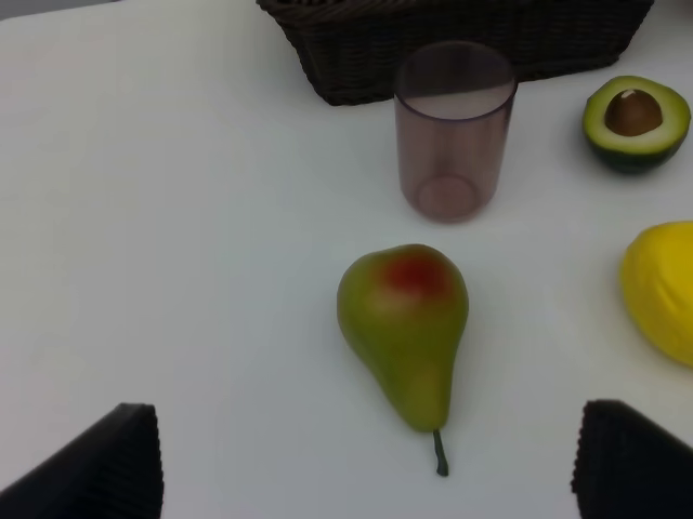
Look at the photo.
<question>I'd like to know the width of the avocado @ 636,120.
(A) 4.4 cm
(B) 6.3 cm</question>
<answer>B</answer>
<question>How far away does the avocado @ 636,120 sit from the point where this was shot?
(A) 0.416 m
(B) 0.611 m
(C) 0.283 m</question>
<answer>A</answer>
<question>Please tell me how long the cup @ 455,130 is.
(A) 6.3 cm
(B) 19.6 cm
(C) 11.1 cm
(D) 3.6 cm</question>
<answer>C</answer>
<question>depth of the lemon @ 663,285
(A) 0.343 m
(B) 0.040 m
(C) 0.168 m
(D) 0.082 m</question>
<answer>A</answer>
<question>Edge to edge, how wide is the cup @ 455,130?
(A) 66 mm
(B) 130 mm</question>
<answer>A</answer>
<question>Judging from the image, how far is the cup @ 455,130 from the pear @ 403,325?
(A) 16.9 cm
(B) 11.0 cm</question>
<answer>B</answer>
